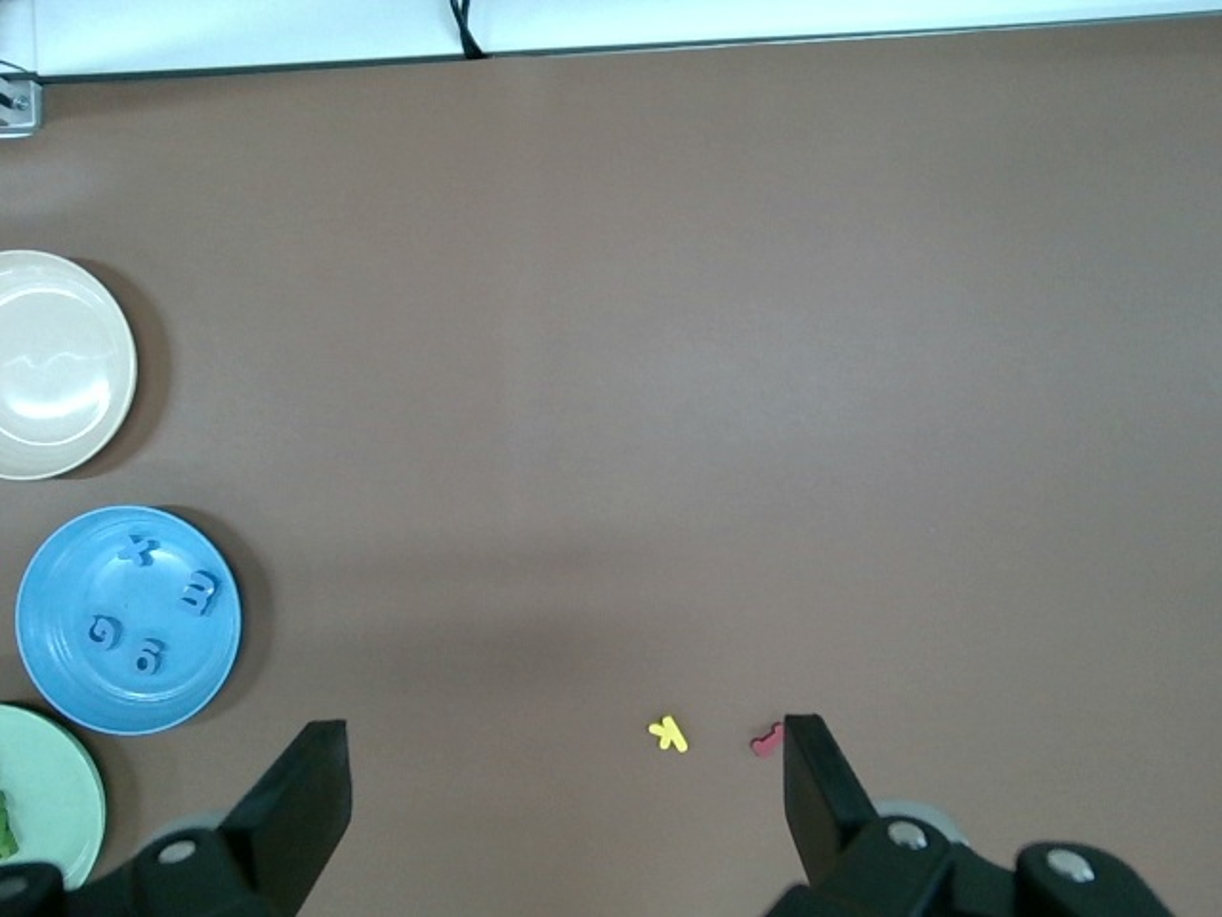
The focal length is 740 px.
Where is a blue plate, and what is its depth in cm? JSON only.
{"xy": [128, 606], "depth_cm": 64.9}
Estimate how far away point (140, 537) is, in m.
0.646
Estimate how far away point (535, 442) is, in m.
0.639
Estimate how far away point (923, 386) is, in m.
0.624
